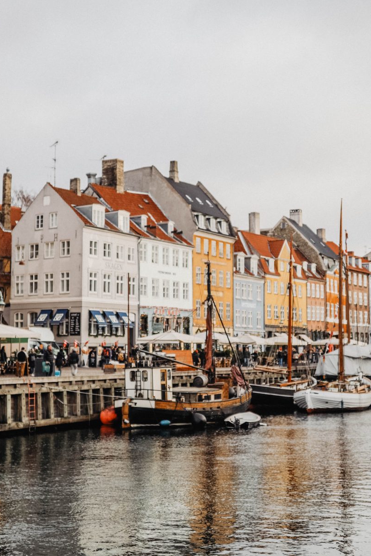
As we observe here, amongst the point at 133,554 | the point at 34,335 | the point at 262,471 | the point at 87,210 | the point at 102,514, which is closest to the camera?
the point at 133,554

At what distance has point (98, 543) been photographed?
61.4 ft

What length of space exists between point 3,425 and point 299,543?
23.1 m

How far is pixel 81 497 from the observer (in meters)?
24.3

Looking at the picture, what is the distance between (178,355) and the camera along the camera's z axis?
58.7 metres

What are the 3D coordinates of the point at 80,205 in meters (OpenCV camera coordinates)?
(-8.04, -5.55, 68.93)

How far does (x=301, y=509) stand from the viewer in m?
22.9

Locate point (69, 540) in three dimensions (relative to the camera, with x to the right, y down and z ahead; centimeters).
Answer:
(-243, 549, 1901)

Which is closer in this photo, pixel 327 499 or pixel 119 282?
pixel 327 499

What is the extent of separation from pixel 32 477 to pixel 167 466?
4.99m

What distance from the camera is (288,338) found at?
69.9m

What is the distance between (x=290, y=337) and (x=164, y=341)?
10.0m

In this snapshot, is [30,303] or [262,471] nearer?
[262,471]

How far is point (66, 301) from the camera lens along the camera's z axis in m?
67.6

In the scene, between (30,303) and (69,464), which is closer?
(69,464)

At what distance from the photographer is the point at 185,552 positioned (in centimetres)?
1816

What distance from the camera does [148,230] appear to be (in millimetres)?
76767

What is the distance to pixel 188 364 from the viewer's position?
5414 cm

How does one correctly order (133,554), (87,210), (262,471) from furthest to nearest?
(87,210) > (262,471) > (133,554)

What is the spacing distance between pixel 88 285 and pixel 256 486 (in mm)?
42591

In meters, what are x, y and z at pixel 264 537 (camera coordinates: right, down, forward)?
(1.70, 5.57, 19.56)

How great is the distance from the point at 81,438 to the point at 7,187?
3747 cm

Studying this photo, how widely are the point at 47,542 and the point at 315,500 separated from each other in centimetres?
831
